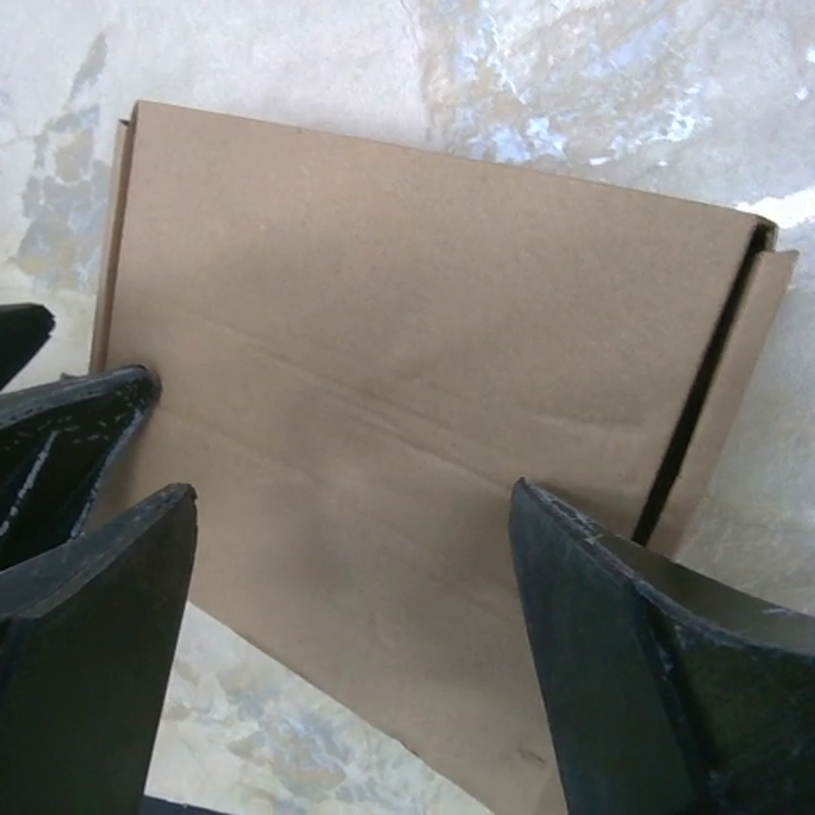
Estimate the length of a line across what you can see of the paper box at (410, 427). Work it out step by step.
Real size ≈ 14.7 cm
Edges: (355, 709), (464, 160)
Size in pixels = √((464 - 355)² + (709 - 160)²) = 560 px
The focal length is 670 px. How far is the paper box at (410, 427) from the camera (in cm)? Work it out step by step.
Distance from the camera = focal length × real size / size in pixels = 670 × 14.7 / 560 = 17.6 cm
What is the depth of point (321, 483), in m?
0.18
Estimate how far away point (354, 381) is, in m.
0.17
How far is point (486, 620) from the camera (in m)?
0.16
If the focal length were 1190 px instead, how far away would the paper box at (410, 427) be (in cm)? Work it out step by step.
Distance from the camera = focal length × real size / size in pixels = 1190 × 14.7 / 560 = 31.2 cm
